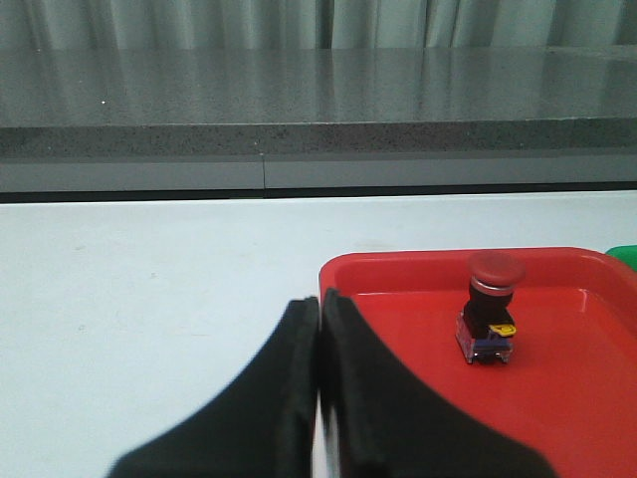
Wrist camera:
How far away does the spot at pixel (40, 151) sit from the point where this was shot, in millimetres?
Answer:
It's roughly 576mm from the lens.
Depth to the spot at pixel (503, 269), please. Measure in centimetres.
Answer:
Roughly 33.3cm from the viewpoint.
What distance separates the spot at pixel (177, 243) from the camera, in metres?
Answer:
Estimated at 0.517m.
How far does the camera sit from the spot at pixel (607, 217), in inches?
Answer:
Roughly 22.8in from the viewpoint.
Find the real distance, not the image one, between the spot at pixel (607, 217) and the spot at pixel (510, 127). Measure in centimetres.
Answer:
Around 15.3cm, point to point.
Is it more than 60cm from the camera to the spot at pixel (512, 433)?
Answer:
no
